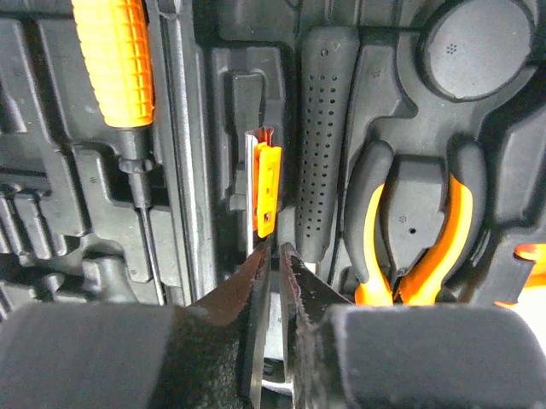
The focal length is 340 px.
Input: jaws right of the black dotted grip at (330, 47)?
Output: No.
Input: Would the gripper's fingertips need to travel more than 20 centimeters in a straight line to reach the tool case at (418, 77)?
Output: No.
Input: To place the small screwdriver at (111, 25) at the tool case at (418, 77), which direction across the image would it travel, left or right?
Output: Right.
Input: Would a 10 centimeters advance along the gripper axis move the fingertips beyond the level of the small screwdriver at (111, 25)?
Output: Yes.
